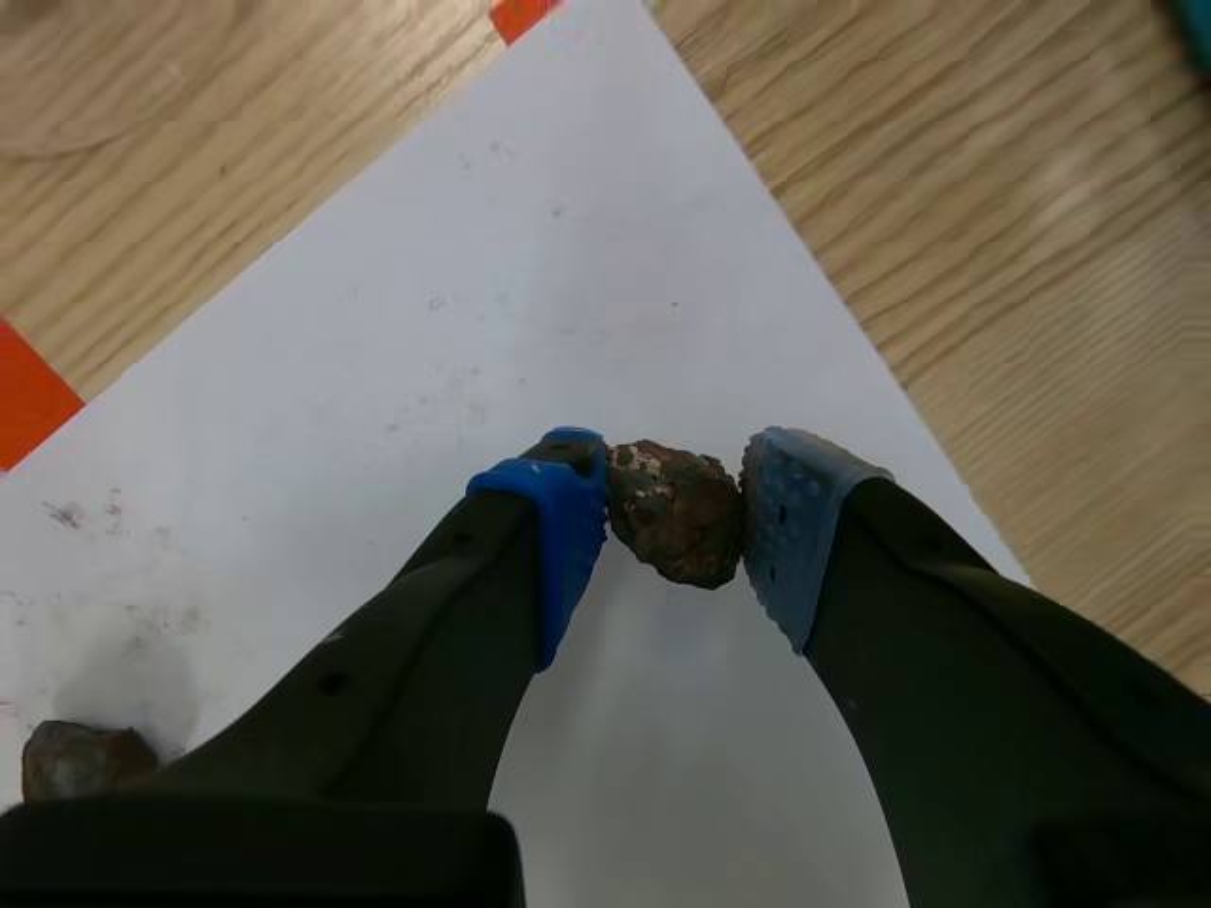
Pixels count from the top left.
Q1. How wide must the gripper open to fit around the rough brown mineral at column 674, row 500? Use a full sentence.
A1. A gripper closing on the rough brown mineral at column 674, row 500 needs an opening of about 2.5 centimeters.

